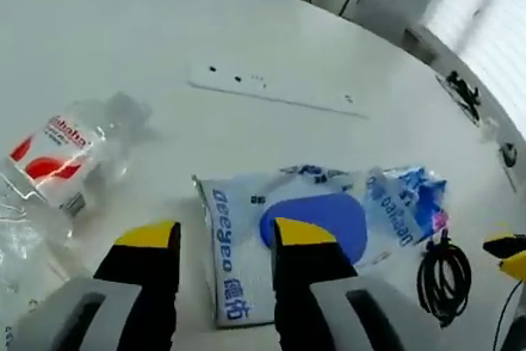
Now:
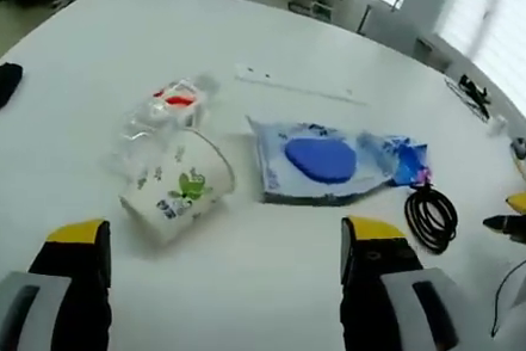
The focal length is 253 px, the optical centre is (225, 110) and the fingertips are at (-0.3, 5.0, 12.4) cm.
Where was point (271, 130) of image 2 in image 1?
[238, 192]
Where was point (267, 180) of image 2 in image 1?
[224, 295]
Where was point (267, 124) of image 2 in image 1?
[232, 181]
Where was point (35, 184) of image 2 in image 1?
out of view
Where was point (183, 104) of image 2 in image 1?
[57, 176]
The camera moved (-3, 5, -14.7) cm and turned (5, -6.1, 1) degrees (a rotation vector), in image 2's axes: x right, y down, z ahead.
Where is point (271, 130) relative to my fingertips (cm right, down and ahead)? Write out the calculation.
Match in image 1: (238, 192)
Lens distortion: small
With the camera's turn undone = (238, 192) rotated by (-5, 6.1, -1) degrees = (268, 218)
Disparity in y = 218 - 130 = 88 px
Pixels from centre = 218 - 110 = 108 px
Depth = (focal length * move down - pixels from centre * move ahead) / disparity = (253 * 5 - 108 * (-14.7)) / 88 = (1265 - (-1587.6)) / 88 = 2852.6 / 88 = 32.4 cm
Right of the camera = (x - centre x) * depth / focal length = (271 - 225) * 32.4 / 253 = 5.9 cm
Down from the camera = (y - centre y) * depth / focal length = (130 - 110) * 32.4 / 253 = 2.6 cm
Offset = (right, down, depth) - fingertips = (5.9, 2.6, 32.4) - (-0.3, 5.0, 12.4) = (6.2, -2.4, 20.0) cm
If I closed now, would that point be between the fingertips? no
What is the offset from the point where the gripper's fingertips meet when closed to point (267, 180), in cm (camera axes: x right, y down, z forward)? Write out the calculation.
Match in image 1: (224, 295)
Lens distortion: too large to triangulate
Depth by eye ≈ 25.7 cm
Right of the camera ≈ 4.4 cm
Down from the camera ≈ 7.4 cm
Offset = (right, down, depth) - fingertips = (4.4, 7.4, 25.7) - (-0.3, 5.0, 12.4) = (4.7, 2.4, 13.3) cm
If I closed now, would that point be between the fingertips? no
